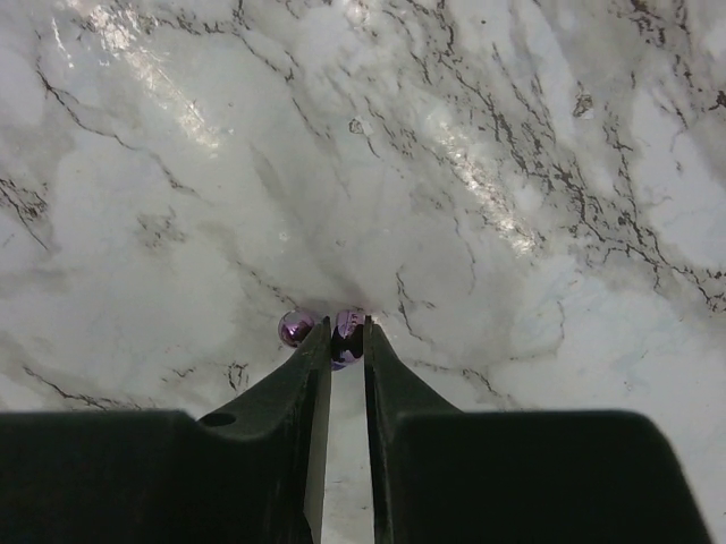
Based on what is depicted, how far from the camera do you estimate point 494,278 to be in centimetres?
15.7

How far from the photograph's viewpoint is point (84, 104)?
0.133m

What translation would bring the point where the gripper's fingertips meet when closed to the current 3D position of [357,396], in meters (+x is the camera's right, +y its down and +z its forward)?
(0.003, 0.028, 0.026)

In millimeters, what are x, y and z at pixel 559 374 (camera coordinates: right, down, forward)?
(76, 39, 174)

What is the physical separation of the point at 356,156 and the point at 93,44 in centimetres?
8.2

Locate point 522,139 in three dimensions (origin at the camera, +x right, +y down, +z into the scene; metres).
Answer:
(0.049, -0.042, 0.139)

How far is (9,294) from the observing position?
15.6 centimetres

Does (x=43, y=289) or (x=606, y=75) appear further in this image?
(x=43, y=289)

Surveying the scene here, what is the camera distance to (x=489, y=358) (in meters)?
0.170

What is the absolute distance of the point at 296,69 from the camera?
13.0 centimetres

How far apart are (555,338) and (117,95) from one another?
16.9 centimetres

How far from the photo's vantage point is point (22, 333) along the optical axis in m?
0.162

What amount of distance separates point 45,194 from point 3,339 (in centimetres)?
6.2

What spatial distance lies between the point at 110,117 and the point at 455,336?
0.135 meters

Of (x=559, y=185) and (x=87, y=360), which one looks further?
(x=87, y=360)

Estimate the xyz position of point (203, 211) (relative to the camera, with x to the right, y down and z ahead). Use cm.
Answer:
(-5.3, -2.1, 14.6)

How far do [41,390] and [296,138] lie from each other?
141 millimetres

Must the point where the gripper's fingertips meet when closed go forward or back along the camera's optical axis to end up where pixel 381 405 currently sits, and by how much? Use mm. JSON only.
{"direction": "back", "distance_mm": 68}

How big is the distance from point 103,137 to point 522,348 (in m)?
0.160

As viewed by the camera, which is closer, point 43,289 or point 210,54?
point 210,54

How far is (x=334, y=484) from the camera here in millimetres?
193

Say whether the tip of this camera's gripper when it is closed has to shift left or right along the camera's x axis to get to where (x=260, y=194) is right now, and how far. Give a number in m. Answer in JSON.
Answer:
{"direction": "left", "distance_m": 0.028}

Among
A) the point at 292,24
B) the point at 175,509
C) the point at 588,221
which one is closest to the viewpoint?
the point at 175,509

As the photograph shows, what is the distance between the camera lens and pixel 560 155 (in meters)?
0.141

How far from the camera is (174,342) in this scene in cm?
16.5

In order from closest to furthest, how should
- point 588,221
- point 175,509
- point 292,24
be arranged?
point 175,509
point 292,24
point 588,221

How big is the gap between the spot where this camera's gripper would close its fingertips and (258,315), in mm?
35
